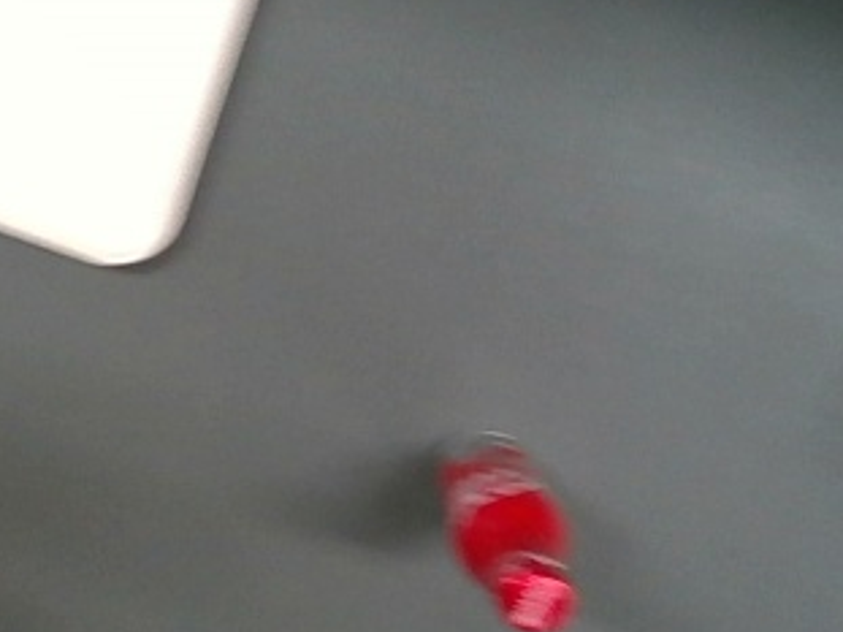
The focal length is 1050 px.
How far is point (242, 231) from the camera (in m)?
0.572
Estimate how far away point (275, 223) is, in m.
0.570
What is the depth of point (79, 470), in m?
0.600
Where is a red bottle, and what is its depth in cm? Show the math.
Position in the image: (502, 514)
Endpoints: (468, 565), (558, 505)
Span in the image = √((558 − 468)² + (565 − 505)²) = 108 px
Actual span ≈ 4.9 cm
Distance = focal length × actual span / span in the image = 1050 × 4.9 / 108 = 47.6 cm
